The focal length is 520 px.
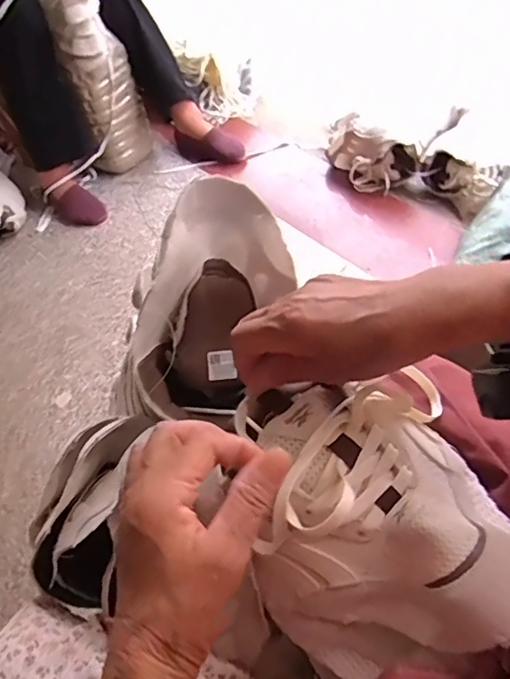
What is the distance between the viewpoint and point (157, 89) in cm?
131.8

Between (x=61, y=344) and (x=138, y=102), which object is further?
(x=138, y=102)

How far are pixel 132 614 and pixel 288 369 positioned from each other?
16.1 centimetres

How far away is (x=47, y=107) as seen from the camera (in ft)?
4.049

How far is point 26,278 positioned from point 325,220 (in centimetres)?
72.3

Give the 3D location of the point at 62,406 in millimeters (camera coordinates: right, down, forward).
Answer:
(-370, 129, 985)

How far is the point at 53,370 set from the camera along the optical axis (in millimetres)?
1043

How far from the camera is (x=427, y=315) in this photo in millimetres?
283

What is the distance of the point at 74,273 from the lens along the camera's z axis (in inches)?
47.21

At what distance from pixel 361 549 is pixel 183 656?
12.4cm

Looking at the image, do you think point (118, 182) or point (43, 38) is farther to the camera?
point (118, 182)

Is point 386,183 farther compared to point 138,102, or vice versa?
point 138,102

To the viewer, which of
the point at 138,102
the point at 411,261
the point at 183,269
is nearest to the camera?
the point at 183,269

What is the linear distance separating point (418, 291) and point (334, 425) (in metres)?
0.099

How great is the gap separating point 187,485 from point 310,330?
109mm

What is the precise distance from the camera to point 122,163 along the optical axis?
1395 mm

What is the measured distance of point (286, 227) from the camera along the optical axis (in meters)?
1.145

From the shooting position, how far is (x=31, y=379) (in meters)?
1.044

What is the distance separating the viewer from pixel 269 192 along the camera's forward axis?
4.423 feet

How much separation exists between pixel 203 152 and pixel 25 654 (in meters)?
1.247

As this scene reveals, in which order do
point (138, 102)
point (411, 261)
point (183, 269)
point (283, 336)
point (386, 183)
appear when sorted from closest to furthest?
point (283, 336)
point (183, 269)
point (411, 261)
point (386, 183)
point (138, 102)

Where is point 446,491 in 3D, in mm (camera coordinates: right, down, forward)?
(118, 93, 317)

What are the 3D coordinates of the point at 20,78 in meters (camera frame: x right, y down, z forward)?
(-0.539, -0.599, 1.192)
